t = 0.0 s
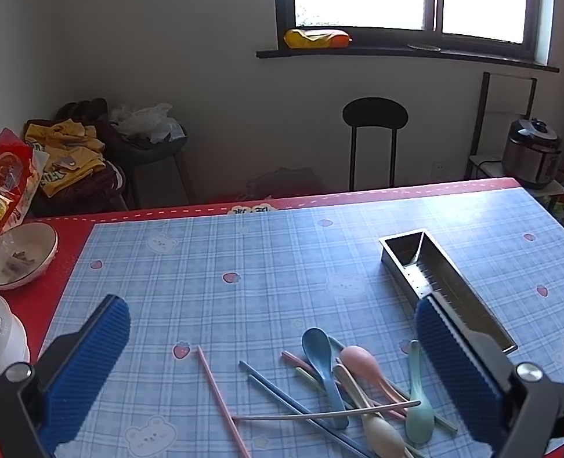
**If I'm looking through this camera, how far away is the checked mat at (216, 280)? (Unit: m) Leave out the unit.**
0.59

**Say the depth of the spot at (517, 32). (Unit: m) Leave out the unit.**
1.38

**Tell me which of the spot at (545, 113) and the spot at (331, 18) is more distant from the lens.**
spot at (545, 113)

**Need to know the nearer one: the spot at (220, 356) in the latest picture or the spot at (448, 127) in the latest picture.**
spot at (220, 356) in the latest picture

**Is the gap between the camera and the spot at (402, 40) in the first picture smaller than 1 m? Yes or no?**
No

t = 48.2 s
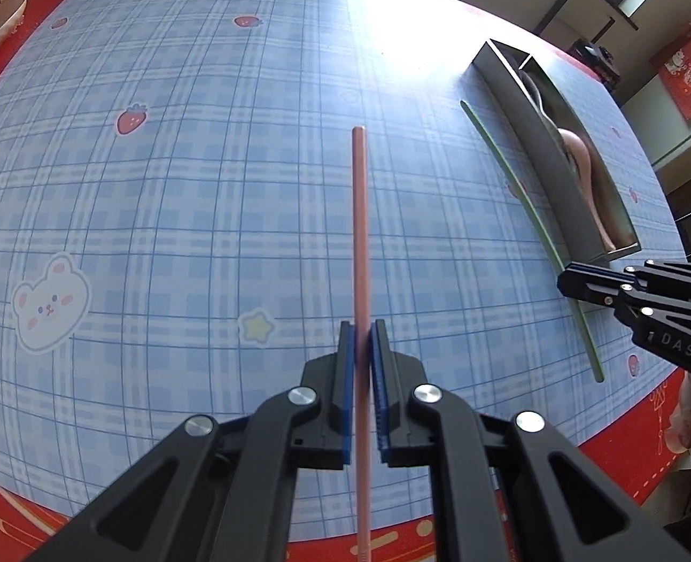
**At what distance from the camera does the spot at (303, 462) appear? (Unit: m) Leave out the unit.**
0.07

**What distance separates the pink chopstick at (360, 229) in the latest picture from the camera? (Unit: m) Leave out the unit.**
0.14

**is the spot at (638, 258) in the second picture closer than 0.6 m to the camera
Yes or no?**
Yes

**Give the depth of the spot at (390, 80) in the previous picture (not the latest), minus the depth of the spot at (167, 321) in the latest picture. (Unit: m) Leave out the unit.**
1.19

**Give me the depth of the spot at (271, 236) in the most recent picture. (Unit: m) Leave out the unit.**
0.19

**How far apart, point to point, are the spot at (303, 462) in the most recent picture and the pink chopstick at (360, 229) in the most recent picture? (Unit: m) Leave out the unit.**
0.10

